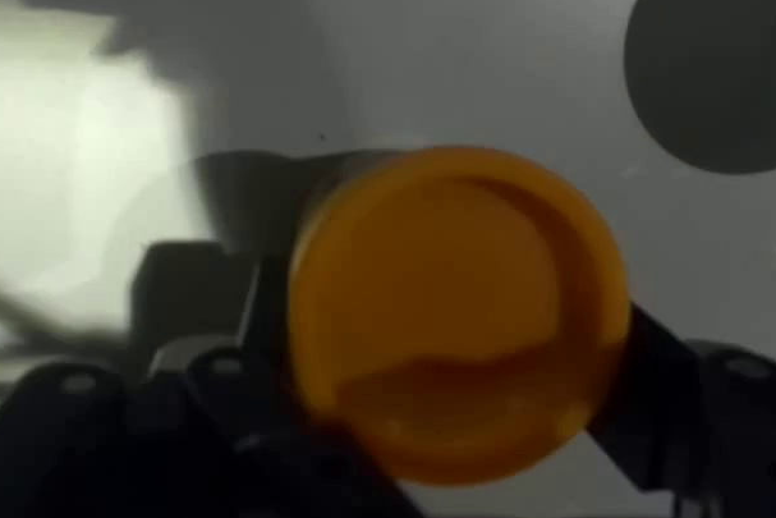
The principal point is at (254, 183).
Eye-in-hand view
Tell me the coordinates of the yellow-orange lid in the camera's frame of reference, where the axes are x right, y down, z forward, in inches. Answer: (1.2, 0.5, 5.7)
